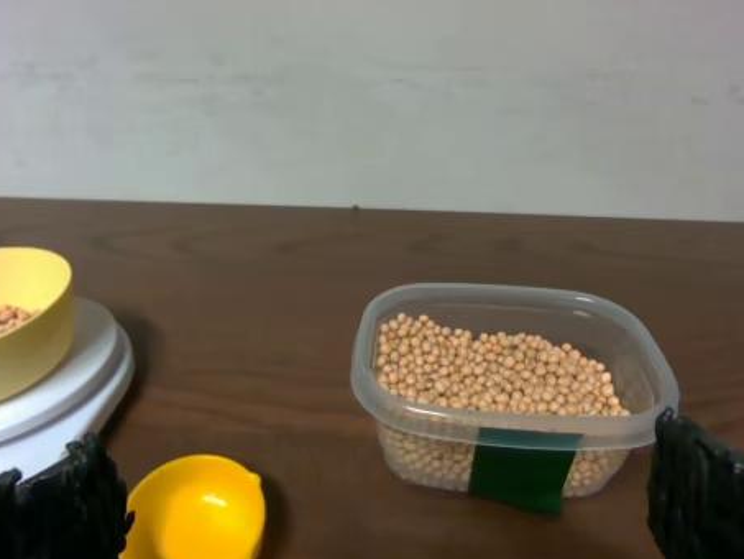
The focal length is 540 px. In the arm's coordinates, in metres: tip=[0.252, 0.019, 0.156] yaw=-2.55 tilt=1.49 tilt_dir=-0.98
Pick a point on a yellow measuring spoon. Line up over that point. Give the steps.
Yellow measuring spoon: pixel (196, 502)
Spot straight below the gripper: below the picture
Error right in the picture ≈ -0.083 m
Error up in the picture ≈ 0.108 m
Picture right, in the arm's axes = (cos(yaw), sin(yaw)) = (cos(-2.55), sin(-2.55)) = (-0.830, -0.558)
Picture up, in the arm's axes = (-sin(yaw), cos(yaw)) = (0.558, -0.830)
Move = error right × picture right + error up × picture up = -0.083 × (-0.830, -0.558) + 0.108 × (0.558, -0.830) = (0.129, -0.043) m
Target = tip + move = (0.252, 0.019) + (0.129, -0.043) = (0.381, -0.024) m
Distance to move = √(0.129² + (-0.043)²) = 0.136 m
Lined up already (within 0.02 m)? 0.136 ≥ 0.02, so no
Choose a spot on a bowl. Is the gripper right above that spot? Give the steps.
Bowl: pixel (20, 277)
Spot straight below the gripper: below the picture
Error right in the picture ≈ -0.227 m
Error up in the picture ≈ 0.237 m
Picture right, in the arm's axes = (cos(yaw), sin(yaw)) = (cos(-2.55), sin(-2.55)) = (-0.830, -0.558)
Picture up, in the arm's axes = (-sin(yaw), cos(yaw)) = (0.558, -0.830)
Move = error right × picture right + error up × picture up = -0.227 × (-0.830, -0.558) + 0.237 × (0.558, -0.830) = (0.321, -0.070) m
Target = tip + move = (0.252, 0.019) + (0.321, -0.070) = (0.573, -0.051) m
Distance to move = √(0.321² + (-0.070)²) = 0.329 m
Lined up (within 0.02 m)? 0.329 ≥ 0.02, so no
